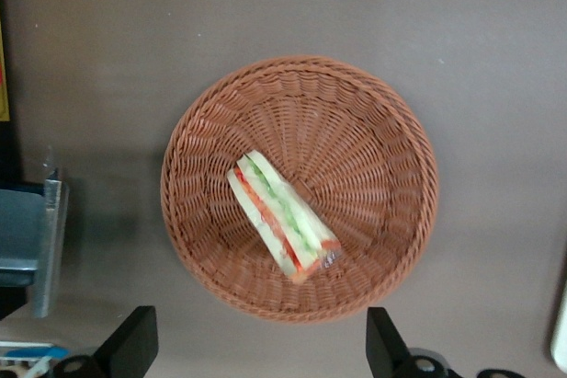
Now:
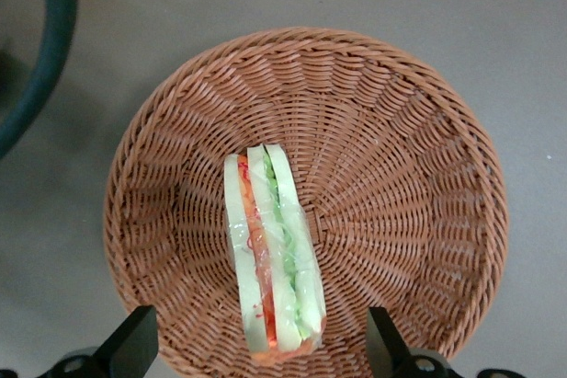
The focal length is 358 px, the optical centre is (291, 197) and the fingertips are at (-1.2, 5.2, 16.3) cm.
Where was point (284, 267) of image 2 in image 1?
[288, 222]
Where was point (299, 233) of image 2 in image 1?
[288, 199]
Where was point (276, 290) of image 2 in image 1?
[288, 237]
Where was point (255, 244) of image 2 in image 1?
[266, 218]
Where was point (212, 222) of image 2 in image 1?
[240, 218]
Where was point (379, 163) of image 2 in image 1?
[346, 137]
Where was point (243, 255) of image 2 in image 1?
[261, 227]
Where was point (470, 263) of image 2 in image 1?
[416, 201]
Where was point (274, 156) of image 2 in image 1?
[255, 159]
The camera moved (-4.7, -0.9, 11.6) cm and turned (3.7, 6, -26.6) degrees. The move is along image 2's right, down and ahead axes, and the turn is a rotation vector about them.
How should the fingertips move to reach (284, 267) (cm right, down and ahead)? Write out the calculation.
Match in image 1: (288, 222)
Lens distortion: small
Corrected for the turn = (288, 222) rotated by (-3.7, -6, 26.6) degrees = (235, 232)
Parallax in x = 235 − 284 = -49 px
Pixels from centre = 235 − 291 = -56 px
Depth = (focal length × move right − pixels from centre × move ahead) / parallax = (358 × (-4.7) − (-56) × 11.6) / (-49) = (-1682.6 − (-649.6)) / (-49) = -1033 / (-49) = 21.1 cm
Right of the camera = (x − centre x) × depth / focal length = (284 − 291) × 21.1 / 358 = -0.4 cm
Down from the camera = (y − centre y) × depth / focal length = (267 − 197) × 21.1 / 358 = 4.1 cm
Offset = (right, down, depth) − fingertips = (-0.4, 4.1, 21.1) − (-1.2, 5.2, 16.3) = (0.8, -1.1, 4.8) cm
Between the fingers? no
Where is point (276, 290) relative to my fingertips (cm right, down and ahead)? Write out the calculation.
Match in image 1: (288, 237)
Lens distortion: small
Corrected for the turn = (288, 237) rotated by (-3.7, -6, 26.6) degrees = (228, 246)
Parallax in x = 228 − 276 = -48 px
Pixels from centre = 228 − 291 = -63 px
Depth = (focal length × move right − pixels from centre × move ahead) / parallax = (358 × (-4.7) − (-63) × 11.6) / (-48) = (-1682.6 − (-730.8)) / (-48) = -951.8 / (-48) = 19.8 cm
Right of the camera = (x − centre x) × depth / focal length = (276 − 291) × 19.8 / 358 = -0.8 cm
Down from the camera = (y − centre y) × depth / focal length = (290 − 197) × 19.8 / 358 = 5.1 cm
Offset = (right, down, depth) − fingertips = (-0.8, 5.1, 19.8) − (-1.2, 5.2, 16.3) = (0.4, -0.1, 3.5) cm
Between the fingers? no
